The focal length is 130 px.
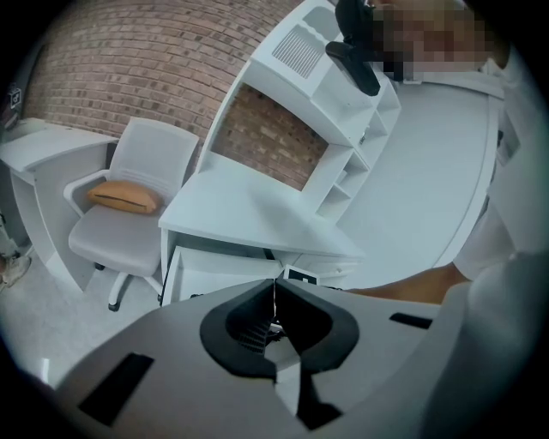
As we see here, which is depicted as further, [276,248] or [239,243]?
[276,248]

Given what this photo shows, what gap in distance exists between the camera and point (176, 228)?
221mm

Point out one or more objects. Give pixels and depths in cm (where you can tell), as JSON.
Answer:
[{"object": "pale chair", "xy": [129, 237]}, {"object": "tan cushion", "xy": [123, 196]}, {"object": "brick wall", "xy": [129, 77]}, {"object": "white counter", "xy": [250, 214], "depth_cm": 41.2}]

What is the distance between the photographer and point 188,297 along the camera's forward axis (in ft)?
0.918

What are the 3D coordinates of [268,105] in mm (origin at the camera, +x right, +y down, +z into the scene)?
(-10, -670, 620)

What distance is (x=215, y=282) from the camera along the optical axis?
366 millimetres

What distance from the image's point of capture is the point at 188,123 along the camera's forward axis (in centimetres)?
54.8

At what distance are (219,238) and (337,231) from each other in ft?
2.488

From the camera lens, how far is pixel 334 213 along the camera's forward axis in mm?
954

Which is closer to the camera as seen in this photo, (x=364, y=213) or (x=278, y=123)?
(x=278, y=123)

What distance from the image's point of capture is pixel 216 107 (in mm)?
552

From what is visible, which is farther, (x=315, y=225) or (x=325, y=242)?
(x=315, y=225)

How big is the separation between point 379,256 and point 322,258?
2.603ft

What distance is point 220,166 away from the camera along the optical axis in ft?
2.186

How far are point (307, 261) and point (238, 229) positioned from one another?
27.1cm

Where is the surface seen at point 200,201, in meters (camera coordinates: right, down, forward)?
(-0.195, -0.049, 0.333)

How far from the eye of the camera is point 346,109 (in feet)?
2.161

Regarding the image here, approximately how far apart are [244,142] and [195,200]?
22.15 inches
